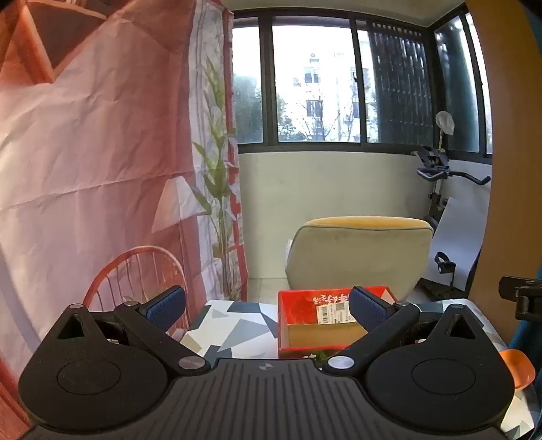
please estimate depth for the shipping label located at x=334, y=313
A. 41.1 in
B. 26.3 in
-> B
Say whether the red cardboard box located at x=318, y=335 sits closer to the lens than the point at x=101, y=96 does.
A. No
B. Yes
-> A
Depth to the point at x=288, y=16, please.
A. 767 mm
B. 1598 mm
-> B
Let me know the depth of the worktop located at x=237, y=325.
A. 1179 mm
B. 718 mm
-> B
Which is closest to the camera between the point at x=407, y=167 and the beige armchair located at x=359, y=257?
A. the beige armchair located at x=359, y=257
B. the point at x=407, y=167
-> A
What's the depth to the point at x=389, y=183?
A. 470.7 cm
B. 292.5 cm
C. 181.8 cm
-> C
